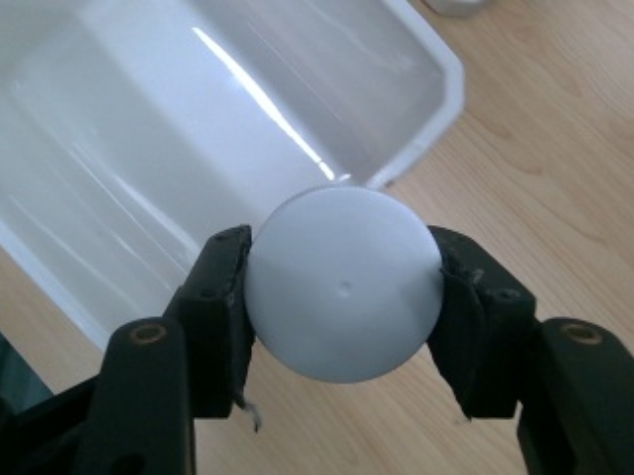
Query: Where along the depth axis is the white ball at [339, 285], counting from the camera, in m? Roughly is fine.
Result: 0.09 m
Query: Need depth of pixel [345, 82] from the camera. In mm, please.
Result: 285 mm
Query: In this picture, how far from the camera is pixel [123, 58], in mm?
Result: 287 mm
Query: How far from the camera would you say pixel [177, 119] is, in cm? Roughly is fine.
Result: 29 cm
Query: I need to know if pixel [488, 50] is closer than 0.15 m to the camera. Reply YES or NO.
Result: NO
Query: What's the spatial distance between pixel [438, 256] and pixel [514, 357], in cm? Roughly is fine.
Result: 2 cm
